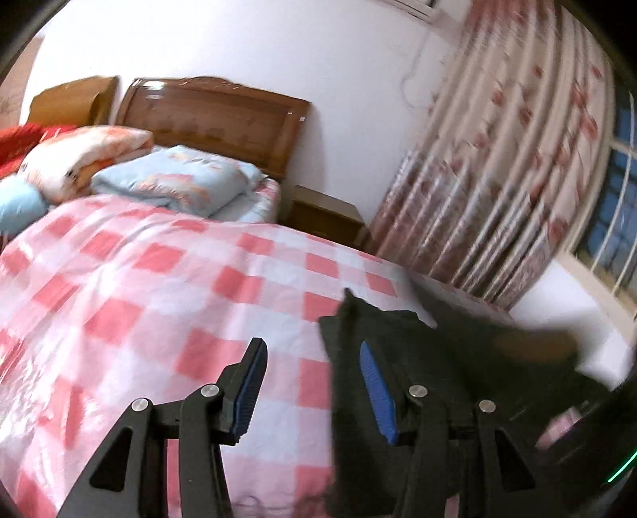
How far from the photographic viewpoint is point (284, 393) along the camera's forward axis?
196mm

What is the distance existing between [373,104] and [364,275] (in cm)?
154.1

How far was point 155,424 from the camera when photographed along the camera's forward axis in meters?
0.06

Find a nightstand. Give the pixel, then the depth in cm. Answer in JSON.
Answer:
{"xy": [322, 215], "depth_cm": 145.6}

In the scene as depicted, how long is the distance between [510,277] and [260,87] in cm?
175.8

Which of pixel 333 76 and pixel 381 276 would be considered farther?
pixel 333 76

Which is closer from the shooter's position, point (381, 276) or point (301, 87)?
point (381, 276)

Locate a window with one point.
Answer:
[612, 207]

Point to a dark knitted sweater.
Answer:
(446, 358)

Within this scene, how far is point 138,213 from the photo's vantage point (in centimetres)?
33.2

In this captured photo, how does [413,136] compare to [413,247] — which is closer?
[413,247]

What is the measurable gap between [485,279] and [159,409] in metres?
0.85

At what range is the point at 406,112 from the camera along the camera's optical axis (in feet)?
4.46

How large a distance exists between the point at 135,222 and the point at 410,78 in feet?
6.19

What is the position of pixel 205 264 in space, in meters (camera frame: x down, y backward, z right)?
(-0.018, -0.294, -0.139)

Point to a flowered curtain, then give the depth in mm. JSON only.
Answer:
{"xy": [509, 191], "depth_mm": 602}

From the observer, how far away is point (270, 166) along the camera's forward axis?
149.2cm

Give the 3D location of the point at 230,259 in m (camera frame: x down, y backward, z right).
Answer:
(-0.025, -0.323, -0.114)

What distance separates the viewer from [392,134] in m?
1.46

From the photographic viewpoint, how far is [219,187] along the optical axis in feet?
2.72

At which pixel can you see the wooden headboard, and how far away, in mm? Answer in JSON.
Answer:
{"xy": [211, 107], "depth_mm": 1243}

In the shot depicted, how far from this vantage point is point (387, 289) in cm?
41.9

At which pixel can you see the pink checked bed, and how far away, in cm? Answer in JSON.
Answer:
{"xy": [159, 287], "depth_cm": 23.3}
